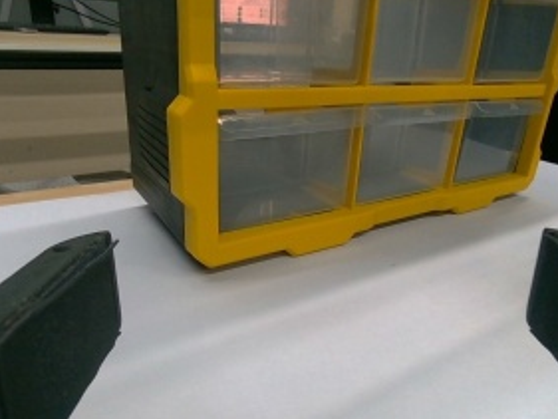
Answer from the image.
What distance is the surface at [279, 376] from the camera at? The surface at [279, 376] lies at roughly 20.4 centimeters from the camera.
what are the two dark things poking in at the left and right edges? the gripper's fingers
Would you say the surface at [62, 282] is behind the surface at [394, 72], depth-wise, from the camera's view? No
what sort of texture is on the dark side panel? it has a set of thin horizontal ridges or grooves.
Is the distance from the camera to the surface at [10, 72] smaller than the distance from the camera to the cabinet at [352, 132]? No
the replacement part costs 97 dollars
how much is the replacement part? it costs 97 dollars.
I'd like to know the distance between the surface at [62, 282] and the cabinet at [352, 132]. The 3D distance between the surface at [62, 282] and the cabinet at [352, 132] comes to 27.1 centimeters.
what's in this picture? a small yellow and black storage unit with see-through drawers sits on a white surface, with two dark gripper fingers at the sides of the view.
